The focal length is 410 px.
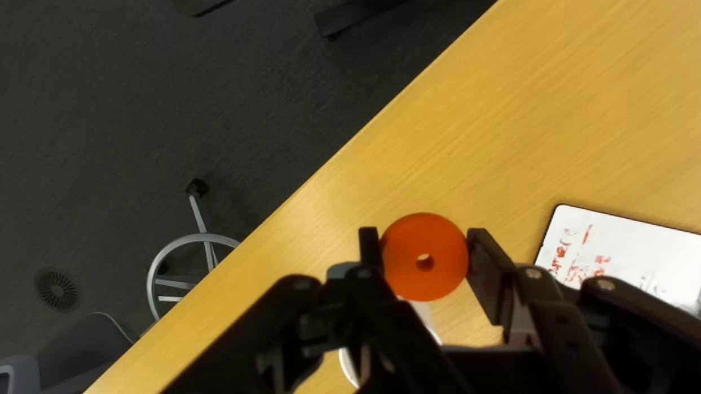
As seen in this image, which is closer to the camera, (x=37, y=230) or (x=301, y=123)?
(x=301, y=123)

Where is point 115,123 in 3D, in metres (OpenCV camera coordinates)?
(-0.893, -0.279, 1.573)

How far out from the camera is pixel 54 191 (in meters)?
1.698

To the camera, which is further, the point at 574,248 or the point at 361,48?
the point at 361,48

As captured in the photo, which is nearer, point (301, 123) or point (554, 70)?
point (554, 70)

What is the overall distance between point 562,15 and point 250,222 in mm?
1376

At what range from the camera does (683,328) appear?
0.329 feet

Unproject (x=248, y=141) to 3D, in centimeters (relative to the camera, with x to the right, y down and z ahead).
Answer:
(-37.1, -20.1, 150.3)

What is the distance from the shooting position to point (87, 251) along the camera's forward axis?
1.756 m

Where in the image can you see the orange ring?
(423, 232)

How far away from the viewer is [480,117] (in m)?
0.379

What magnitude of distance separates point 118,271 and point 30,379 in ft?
3.855

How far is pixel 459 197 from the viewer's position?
0.404m

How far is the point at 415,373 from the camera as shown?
0.078 metres

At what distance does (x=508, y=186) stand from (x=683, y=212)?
15.4 centimetres

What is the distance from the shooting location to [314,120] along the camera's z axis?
4.712 ft

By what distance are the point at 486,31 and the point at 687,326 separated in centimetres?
31.3

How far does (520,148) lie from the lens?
0.382 m
